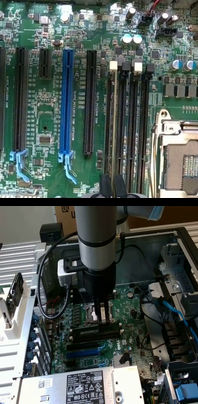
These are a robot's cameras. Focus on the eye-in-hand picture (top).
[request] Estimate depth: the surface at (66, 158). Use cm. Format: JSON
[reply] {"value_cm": 18.2}
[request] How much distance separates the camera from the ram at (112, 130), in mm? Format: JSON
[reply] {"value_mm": 193}
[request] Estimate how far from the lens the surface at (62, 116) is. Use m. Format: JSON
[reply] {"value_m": 0.187}
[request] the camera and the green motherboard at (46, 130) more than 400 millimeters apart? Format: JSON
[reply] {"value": false}
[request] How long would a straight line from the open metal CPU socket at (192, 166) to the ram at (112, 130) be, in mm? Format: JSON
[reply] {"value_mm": 82}
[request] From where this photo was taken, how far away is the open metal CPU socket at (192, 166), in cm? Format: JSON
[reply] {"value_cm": 19.8}
